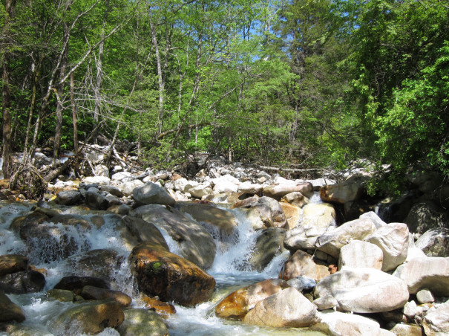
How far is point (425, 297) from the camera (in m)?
4.55
